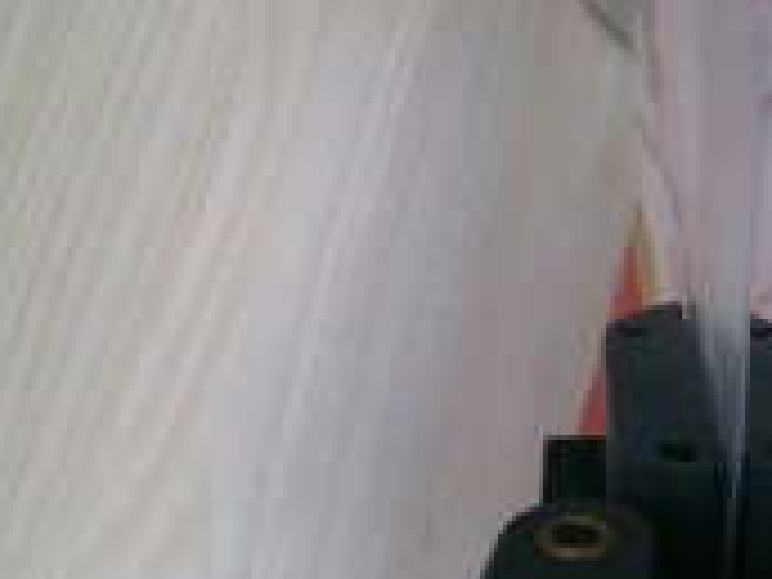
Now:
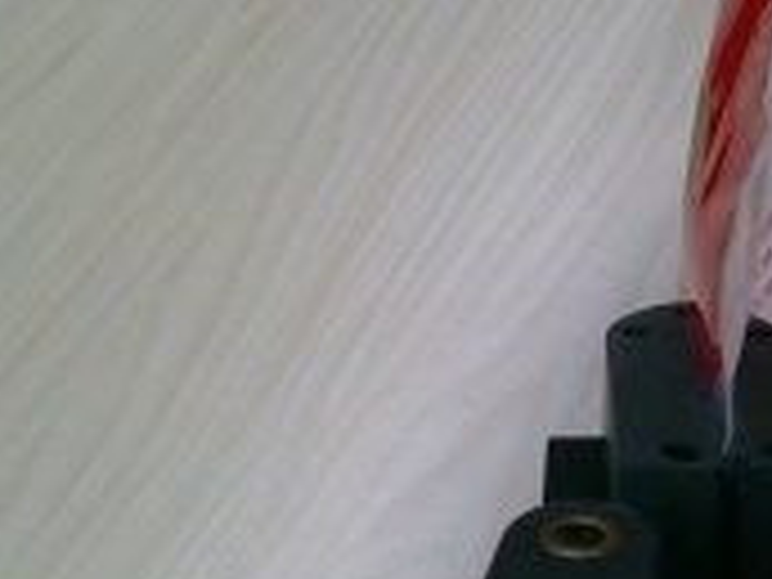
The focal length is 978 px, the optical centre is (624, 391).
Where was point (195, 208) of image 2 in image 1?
out of view
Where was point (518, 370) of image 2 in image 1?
[168, 505]
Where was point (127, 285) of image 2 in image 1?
out of view
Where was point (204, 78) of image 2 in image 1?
out of view
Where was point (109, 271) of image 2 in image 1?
out of view
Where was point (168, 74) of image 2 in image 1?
out of view
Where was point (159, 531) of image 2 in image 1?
out of view
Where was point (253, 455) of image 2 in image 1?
out of view
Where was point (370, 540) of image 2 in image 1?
out of view
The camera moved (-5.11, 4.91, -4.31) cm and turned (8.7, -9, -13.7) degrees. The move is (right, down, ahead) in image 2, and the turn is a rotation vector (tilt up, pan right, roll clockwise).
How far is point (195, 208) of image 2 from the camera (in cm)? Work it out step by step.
Match in image 1: out of view, so can't triangulate
Estimated depth ≈ 33.9 cm
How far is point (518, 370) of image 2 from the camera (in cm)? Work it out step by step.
Match in image 1: (168, 505)
Lens distortion: small
With the camera's turn undone = (168, 505) rotated by (-8.7, 9, 13.7) degrees = (305, 556)
Parallax in x = 305 - 518 = -213 px
Pixels from centre = 305 - 624 = -319 px
Depth = (focal length * move right - pixels from centre * move ahead) / parallax = (978 * (-5.11) - (-319) * (-4.31)) / (-213) = (-4997.58 - 1374.89) / (-213) = -6372.47 / (-213) = 29.9 cm
